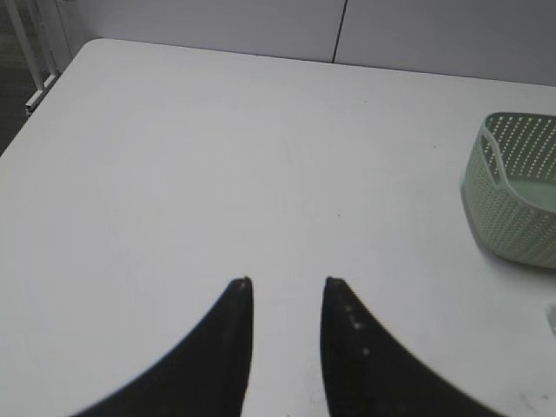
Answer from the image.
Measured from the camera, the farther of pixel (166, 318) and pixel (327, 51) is pixel (327, 51).
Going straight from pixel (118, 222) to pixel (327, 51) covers 0.394 m.
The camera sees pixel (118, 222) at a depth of 0.409 m.
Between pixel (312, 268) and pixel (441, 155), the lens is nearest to pixel (312, 268).
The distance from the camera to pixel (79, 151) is 0.473 m.
